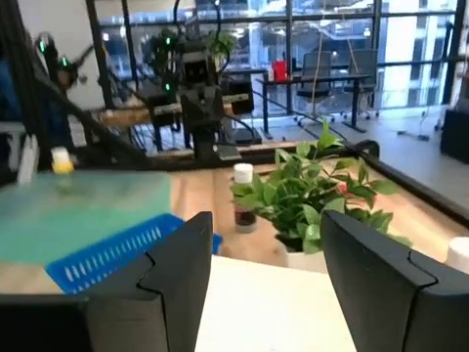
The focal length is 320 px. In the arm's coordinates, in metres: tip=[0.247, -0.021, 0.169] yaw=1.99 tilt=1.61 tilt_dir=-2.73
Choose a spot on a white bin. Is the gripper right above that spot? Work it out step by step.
White bin: pixel (265, 313)
Spot straight below the gripper: below the picture
Error right in the picture ≈ -0.001 m
Error up in the picture ≈ 0.098 m
Picture right, in the arm's axes = (cos(yaw), sin(yaw)) = (cos(1.99), sin(1.99)) = (-0.407, 0.913)
Picture up, in the arm's axes = (-sin(yaw), cos(yaw)) = (-0.913, -0.407)
Move = error right × picture right + error up × picture up = -0.001 × (-0.407, 0.913) + 0.098 × (-0.913, -0.407) = (-0.089, -0.041) m
Target = tip + move = (0.247, -0.021) + (-0.089, -0.041) = (0.158, -0.062) m
Distance to move = √((-0.089)² + (-0.041)²) = 0.098 m
Lined up (within 0.02 m)? 0.098 ≥ 0.02, so no
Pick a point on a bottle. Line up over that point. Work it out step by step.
Bottle: pixel (244, 217)
Spot straight below the gripper: below the picture
Error right in the picture ≈ -0.017 m
Error up in the picture ≈ 0.331 m
Picture right, in the arm's axes = (cos(yaw), sin(yaw)) = (cos(1.99), sin(1.99)) = (-0.407, 0.913)
Picture up, in the arm's axes = (-sin(yaw), cos(yaw)) = (-0.913, -0.407)
Move = error right × picture right + error up × picture up = -0.017 × (-0.407, 0.913) + 0.331 × (-0.913, -0.407) = (-0.295, -0.150) m
Target = tip + move = (0.247, -0.021) + (-0.295, -0.150) = (-0.048, -0.171) m
Distance to move = √((-0.295)² + (-0.150)²) = 0.331 m
Lined up before the move (within 0.02 m)? 0.331 ≥ 0.02, so no
